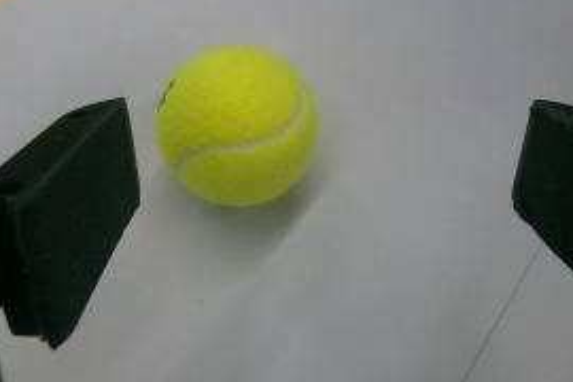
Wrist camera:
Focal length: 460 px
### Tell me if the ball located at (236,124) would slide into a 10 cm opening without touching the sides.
Yes.

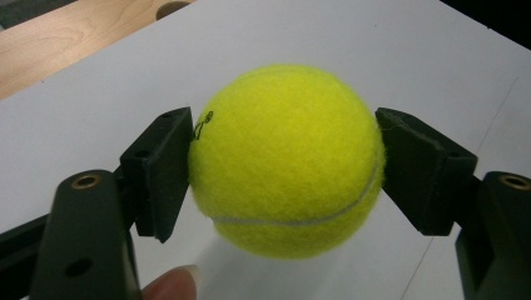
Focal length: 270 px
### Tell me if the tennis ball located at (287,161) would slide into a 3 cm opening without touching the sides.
No.

